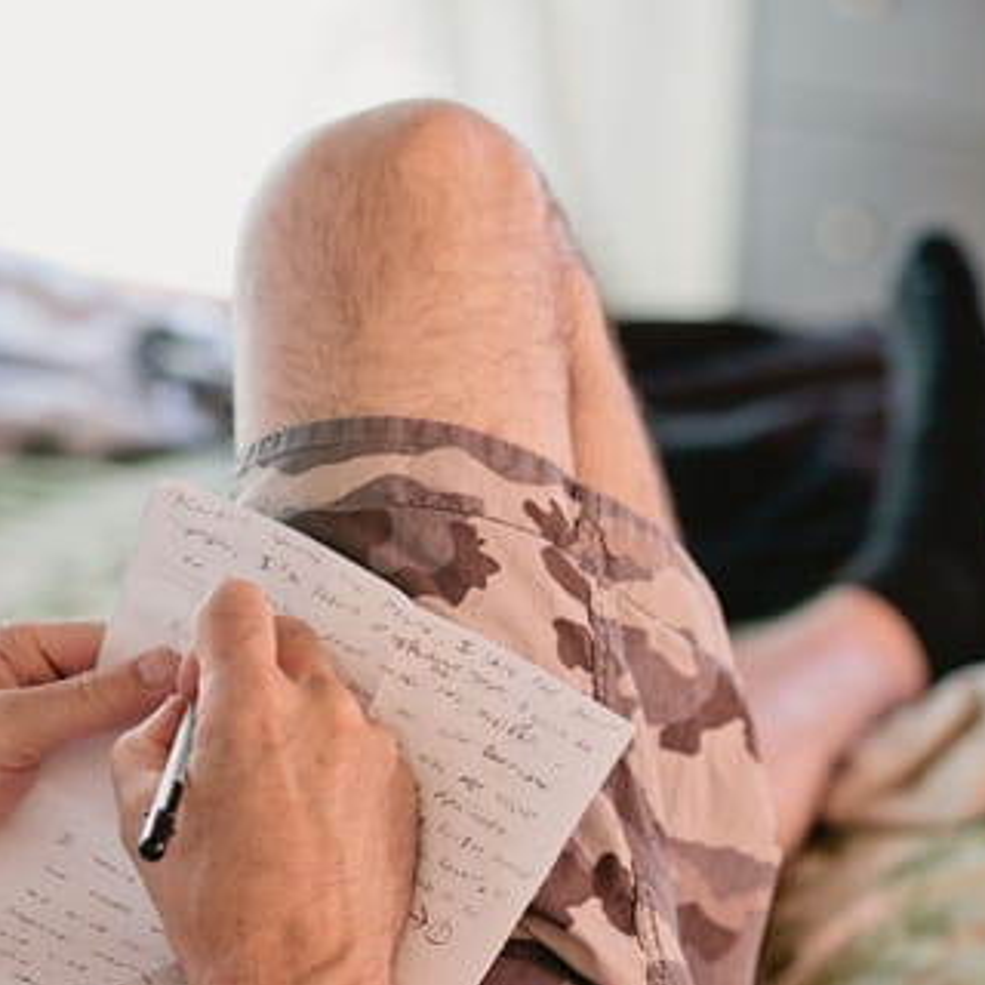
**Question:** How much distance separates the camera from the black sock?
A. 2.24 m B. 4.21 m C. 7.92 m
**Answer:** A

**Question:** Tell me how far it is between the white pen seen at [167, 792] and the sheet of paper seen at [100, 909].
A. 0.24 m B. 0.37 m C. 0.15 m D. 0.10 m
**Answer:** D

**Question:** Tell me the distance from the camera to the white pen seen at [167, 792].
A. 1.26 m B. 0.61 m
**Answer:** A

